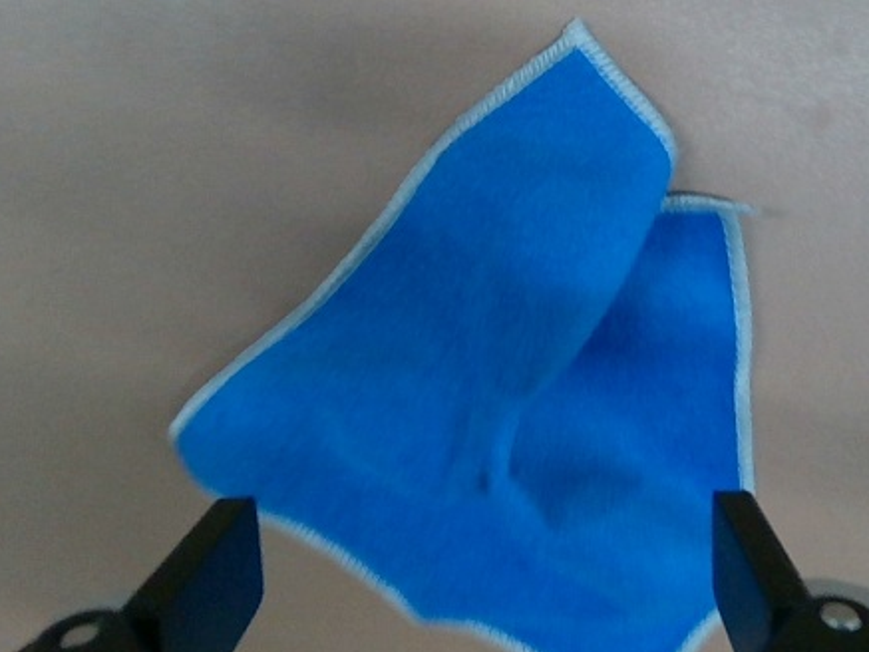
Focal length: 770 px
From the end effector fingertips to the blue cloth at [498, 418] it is 10.9 cm.
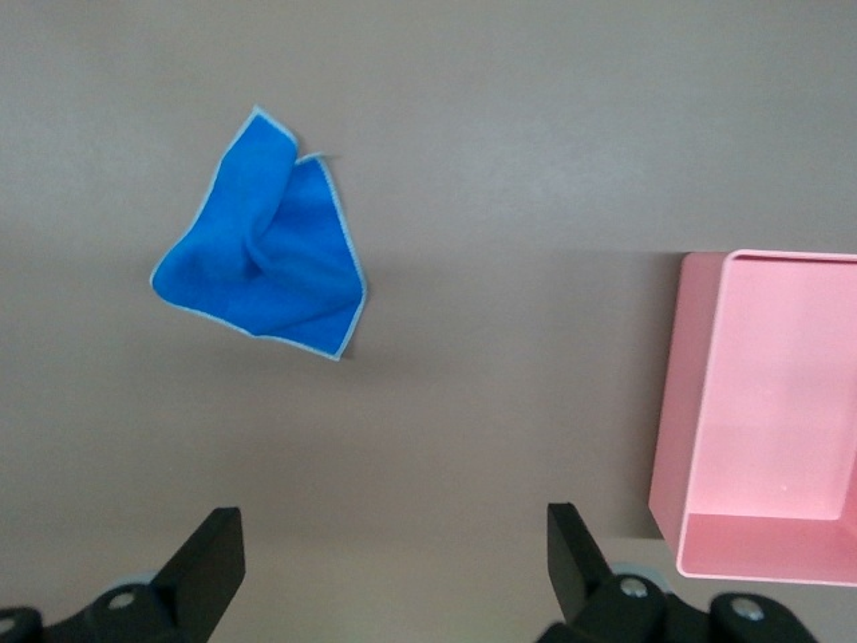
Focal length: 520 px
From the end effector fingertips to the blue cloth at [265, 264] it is 41.4 cm.
